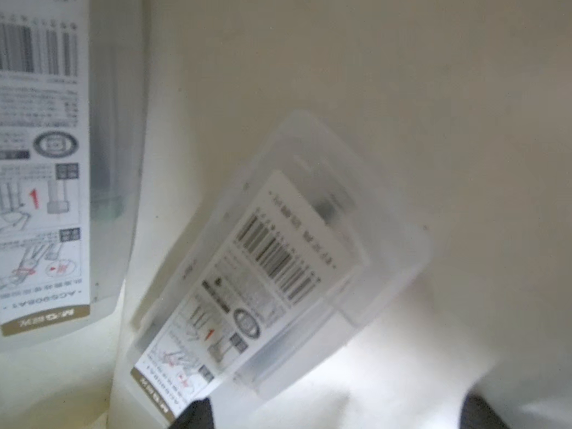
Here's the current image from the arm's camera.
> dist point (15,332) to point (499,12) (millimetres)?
168 mm
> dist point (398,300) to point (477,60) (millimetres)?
57 mm
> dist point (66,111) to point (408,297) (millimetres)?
102 mm
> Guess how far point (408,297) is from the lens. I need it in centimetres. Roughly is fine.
9 cm
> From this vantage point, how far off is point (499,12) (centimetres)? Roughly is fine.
6 cm
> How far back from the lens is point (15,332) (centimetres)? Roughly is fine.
14 cm
